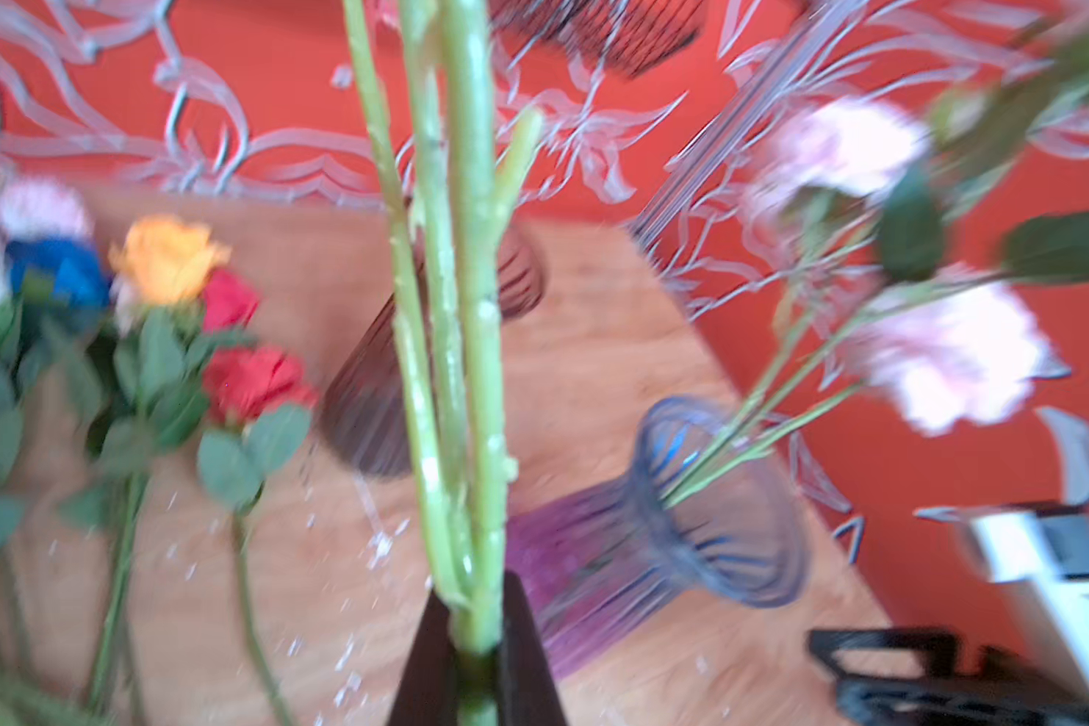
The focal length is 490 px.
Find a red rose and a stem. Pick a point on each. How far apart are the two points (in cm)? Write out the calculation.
Red rose: pixel (251, 381), depth ≈ 36.2 cm
Stem: pixel (236, 525), depth ≈ 35.0 cm
Difference in the image plane ≈ 9.4 cm
Depth difference = 36.2 − 35.0 = 1.2 cm
Straight-line distance = √(difference in the image plane² + depth difference²) = √(9.4² + 1.2²) = 9.5 cm
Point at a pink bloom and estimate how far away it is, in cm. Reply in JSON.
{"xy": [952, 356], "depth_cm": 21.5}
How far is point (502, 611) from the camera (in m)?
0.081
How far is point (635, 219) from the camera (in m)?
0.876
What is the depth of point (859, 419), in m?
0.644
